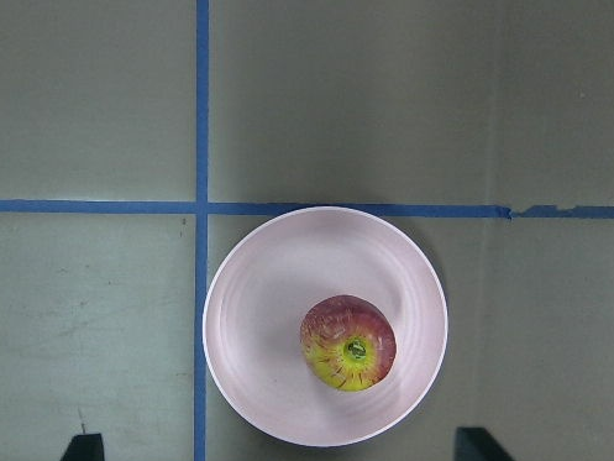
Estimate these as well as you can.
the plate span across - 199 mm.
